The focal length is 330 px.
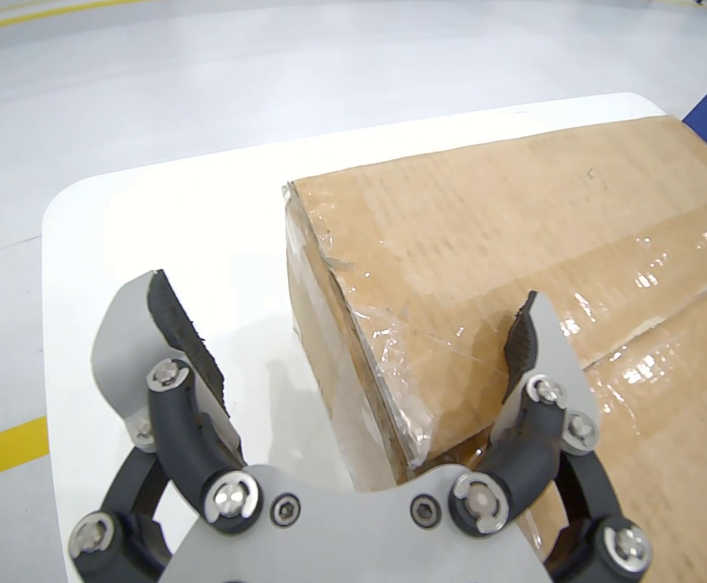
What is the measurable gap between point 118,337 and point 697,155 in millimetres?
345

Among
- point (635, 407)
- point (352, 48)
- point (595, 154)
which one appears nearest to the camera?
point (635, 407)

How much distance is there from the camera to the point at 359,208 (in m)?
0.14

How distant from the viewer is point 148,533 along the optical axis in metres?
0.07

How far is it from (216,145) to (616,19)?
152.81 inches

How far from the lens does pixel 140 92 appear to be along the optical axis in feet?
4.51

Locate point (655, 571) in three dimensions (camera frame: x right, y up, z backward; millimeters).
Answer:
(96, -89, -93)

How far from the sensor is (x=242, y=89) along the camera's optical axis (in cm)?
146.2

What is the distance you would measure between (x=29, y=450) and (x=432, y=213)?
108.4 cm

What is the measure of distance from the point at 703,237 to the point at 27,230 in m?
1.51

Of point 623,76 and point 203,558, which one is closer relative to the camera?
point 203,558

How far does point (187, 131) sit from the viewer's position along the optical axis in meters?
1.29

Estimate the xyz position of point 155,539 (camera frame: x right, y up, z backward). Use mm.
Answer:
(-45, -56, -71)

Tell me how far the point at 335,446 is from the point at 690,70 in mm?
4101

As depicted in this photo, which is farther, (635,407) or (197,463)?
(635,407)

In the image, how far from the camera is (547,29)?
232.9cm

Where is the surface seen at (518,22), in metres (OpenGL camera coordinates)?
(1.253, 2.043, -2.310)

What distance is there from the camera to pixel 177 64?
150.2cm

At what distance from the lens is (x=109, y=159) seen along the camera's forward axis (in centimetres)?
116.9

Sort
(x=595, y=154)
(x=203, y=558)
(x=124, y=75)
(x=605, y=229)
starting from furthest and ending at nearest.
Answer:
(x=124, y=75), (x=595, y=154), (x=605, y=229), (x=203, y=558)

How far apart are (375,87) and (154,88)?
103.8cm

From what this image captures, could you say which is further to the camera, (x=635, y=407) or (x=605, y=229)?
(x=605, y=229)

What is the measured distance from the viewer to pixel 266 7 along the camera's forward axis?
1891 millimetres
